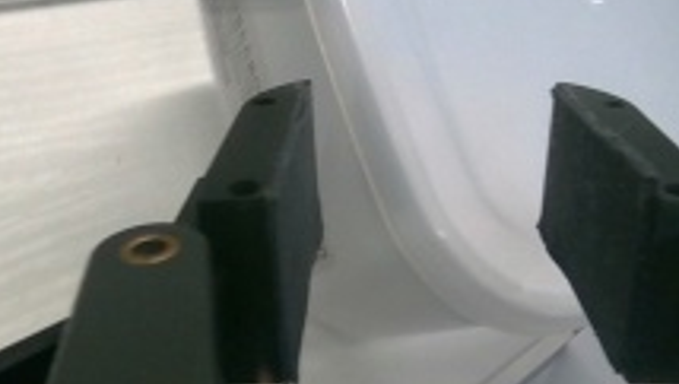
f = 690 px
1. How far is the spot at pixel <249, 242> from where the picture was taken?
Approximately 3.2 inches.
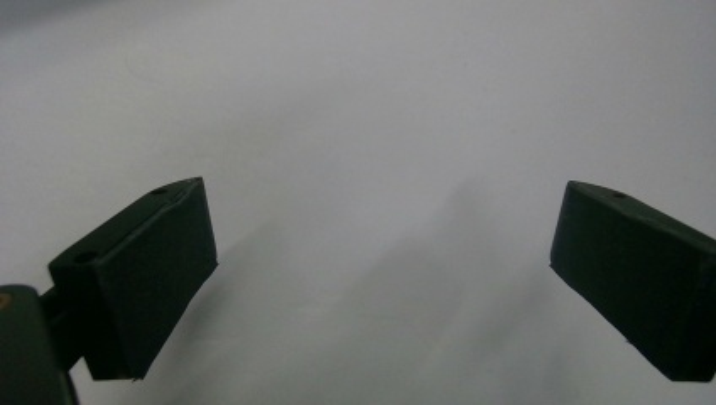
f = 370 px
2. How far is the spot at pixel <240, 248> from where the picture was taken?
Approximately 4.3 inches.
